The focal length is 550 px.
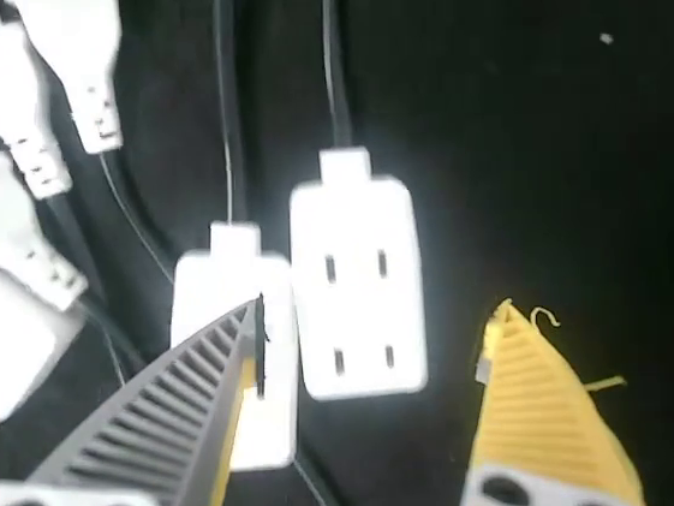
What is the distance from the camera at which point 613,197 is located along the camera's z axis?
13.7 centimetres

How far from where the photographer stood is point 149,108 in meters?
0.135

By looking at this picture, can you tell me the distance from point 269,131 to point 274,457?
79 millimetres

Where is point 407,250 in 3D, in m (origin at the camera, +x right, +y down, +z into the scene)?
(0.016, -0.001, 0.121)

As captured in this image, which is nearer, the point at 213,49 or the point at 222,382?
the point at 222,382

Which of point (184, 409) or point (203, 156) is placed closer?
point (184, 409)

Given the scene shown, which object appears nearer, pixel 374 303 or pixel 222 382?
pixel 222 382

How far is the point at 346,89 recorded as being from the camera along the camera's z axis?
133 mm

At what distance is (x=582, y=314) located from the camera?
14.4 cm

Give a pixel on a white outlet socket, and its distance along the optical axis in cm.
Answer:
(357, 285), 12.1 cm

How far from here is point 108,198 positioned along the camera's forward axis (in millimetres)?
139

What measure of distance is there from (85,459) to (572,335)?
11.8 cm

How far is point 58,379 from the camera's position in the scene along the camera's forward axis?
15.1cm

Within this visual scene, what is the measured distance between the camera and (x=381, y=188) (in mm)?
120

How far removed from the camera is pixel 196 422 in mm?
91

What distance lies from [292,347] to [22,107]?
8.4 centimetres

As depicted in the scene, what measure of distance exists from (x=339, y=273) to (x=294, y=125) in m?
0.040

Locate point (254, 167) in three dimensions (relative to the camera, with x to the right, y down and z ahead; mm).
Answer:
(-21, -22, 138)
